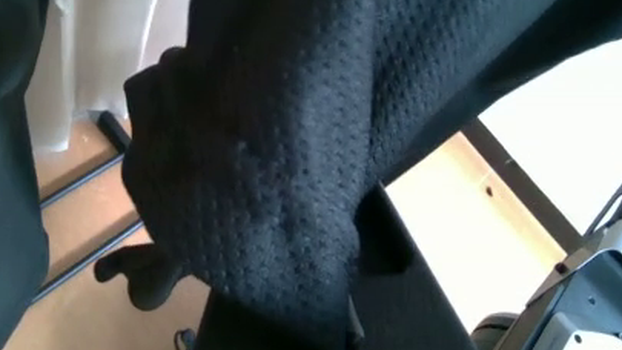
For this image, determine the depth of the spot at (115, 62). Somewhere near 1.022m.
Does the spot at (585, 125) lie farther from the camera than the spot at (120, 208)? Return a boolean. true
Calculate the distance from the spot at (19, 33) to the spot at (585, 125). The distance is about 1.653m.
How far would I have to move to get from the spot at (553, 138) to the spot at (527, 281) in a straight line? The distance is about 0.462m.
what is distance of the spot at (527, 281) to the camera 1.667m from the camera.
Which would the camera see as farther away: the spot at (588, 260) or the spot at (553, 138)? Looks like the spot at (553, 138).
